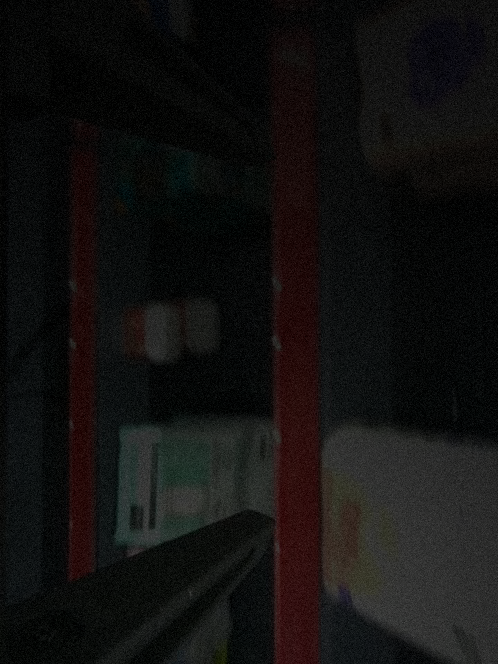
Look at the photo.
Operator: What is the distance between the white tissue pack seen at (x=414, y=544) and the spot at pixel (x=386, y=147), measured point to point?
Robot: ~35.2 centimetres.
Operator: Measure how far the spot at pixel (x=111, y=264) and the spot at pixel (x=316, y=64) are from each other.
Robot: ~40.9 centimetres.
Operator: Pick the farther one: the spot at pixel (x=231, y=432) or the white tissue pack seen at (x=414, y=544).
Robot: The spot at pixel (x=231, y=432).
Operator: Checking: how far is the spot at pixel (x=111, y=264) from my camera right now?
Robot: ~67.1 centimetres.
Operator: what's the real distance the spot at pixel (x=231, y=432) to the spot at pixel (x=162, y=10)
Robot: ~61.2 centimetres.
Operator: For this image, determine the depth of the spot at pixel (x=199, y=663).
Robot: ~80.8 centimetres.
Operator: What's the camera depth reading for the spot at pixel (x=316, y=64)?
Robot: ~39.5 centimetres.
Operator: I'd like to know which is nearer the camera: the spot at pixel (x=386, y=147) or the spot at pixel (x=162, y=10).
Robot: The spot at pixel (x=386, y=147).
